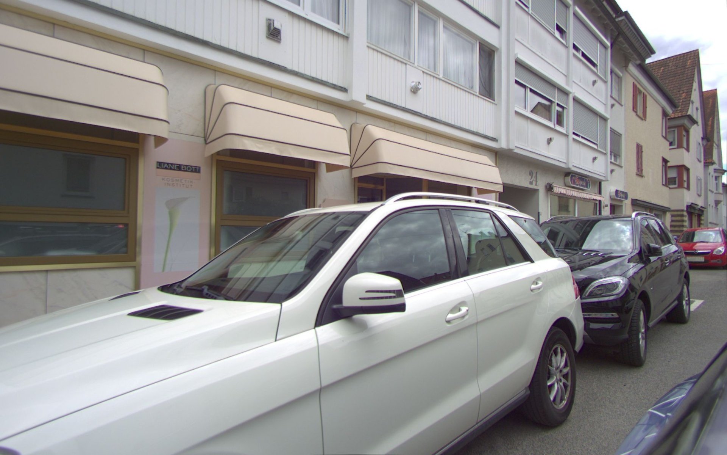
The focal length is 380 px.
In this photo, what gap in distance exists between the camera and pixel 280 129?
15.8 feet

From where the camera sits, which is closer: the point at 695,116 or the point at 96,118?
the point at 96,118

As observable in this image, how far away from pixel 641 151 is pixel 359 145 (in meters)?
19.6

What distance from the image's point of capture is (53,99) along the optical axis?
3302mm

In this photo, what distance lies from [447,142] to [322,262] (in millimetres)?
5876

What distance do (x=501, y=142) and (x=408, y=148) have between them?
4078mm

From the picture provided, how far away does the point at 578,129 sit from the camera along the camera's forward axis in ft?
41.2

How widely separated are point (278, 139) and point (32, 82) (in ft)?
7.55

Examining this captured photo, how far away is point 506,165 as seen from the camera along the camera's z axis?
10179 millimetres

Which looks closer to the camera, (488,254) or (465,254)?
(488,254)

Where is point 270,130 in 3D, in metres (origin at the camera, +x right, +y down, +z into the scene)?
(-1.10, -1.11, 4.68)

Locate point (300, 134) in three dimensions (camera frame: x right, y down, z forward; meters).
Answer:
(-0.77, -1.13, 4.98)

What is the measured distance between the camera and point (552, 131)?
11327mm

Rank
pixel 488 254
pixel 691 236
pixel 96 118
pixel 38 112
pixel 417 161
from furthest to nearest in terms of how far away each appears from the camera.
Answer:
1. pixel 691 236
2. pixel 417 161
3. pixel 96 118
4. pixel 38 112
5. pixel 488 254

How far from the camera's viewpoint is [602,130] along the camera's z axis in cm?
1424

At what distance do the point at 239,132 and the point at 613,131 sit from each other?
58.0 ft

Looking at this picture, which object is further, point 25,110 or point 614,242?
point 614,242

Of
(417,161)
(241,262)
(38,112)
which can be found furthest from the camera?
(417,161)

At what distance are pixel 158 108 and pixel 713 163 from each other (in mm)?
49640

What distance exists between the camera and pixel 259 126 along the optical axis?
15.1 ft

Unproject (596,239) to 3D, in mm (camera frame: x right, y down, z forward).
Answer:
(4335, 277, 6853)

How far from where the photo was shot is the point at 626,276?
4.17 meters

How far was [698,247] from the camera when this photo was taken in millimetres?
14231
